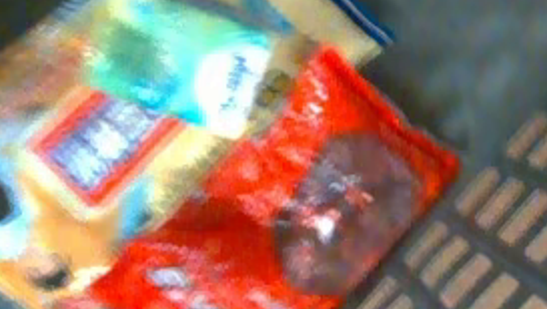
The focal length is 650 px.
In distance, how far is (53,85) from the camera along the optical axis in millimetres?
293

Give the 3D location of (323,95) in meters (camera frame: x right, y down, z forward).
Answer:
(0.022, -0.026, 0.280)

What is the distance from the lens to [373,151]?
292 millimetres

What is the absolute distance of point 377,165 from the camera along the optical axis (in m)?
0.29

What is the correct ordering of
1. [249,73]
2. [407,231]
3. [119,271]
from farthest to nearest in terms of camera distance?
[407,231] → [119,271] → [249,73]

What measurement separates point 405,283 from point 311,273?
0.149ft

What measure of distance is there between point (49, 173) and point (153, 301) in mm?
74

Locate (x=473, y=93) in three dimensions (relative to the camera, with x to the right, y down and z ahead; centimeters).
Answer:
(10.4, -3.2, 33.6)

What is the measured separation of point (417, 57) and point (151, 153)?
5.65 inches

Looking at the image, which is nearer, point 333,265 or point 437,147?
point 333,265

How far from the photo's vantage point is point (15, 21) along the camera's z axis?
1.030ft

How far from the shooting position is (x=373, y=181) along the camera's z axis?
0.29 m

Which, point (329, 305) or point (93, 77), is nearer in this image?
point (93, 77)

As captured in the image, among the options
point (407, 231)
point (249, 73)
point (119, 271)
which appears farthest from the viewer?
point (407, 231)

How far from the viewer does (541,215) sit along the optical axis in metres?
0.26

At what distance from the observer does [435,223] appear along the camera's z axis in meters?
0.32

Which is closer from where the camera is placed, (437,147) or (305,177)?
(305,177)

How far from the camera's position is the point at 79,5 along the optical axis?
0.29 meters

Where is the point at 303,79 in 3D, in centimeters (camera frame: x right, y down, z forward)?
(1.3, -3.3, 27.9)

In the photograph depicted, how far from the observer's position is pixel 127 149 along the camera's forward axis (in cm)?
29.6

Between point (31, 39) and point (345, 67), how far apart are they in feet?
0.48

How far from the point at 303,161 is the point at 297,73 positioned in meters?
0.04

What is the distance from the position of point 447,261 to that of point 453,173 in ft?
0.18
